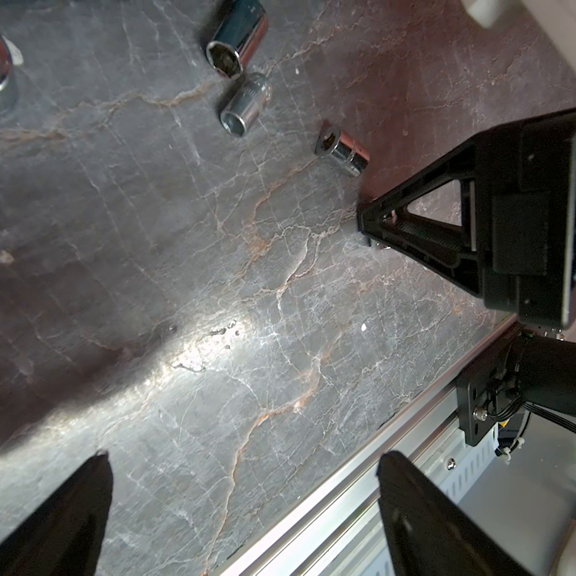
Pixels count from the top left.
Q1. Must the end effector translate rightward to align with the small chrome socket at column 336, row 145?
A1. Yes

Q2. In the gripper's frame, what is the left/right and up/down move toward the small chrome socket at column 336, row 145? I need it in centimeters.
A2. 4.8 centimeters right, then 7.3 centimeters up

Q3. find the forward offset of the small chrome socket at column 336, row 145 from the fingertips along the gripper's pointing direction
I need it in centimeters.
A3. ~11.9 centimeters

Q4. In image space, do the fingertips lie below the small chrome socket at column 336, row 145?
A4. Yes

